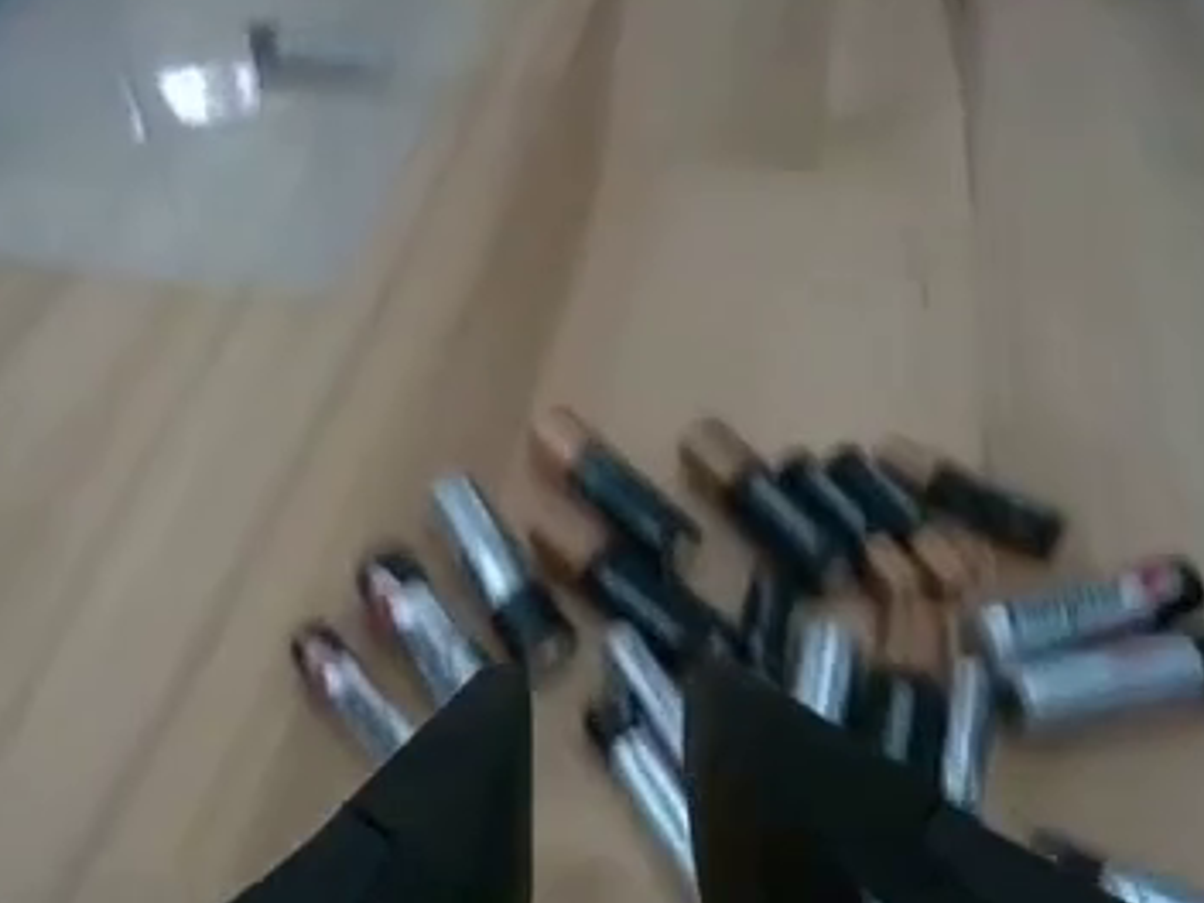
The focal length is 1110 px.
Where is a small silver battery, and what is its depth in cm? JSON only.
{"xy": [1116, 603], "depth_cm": 22.0}
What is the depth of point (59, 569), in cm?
24.8
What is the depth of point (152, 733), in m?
0.219
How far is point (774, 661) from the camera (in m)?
0.218
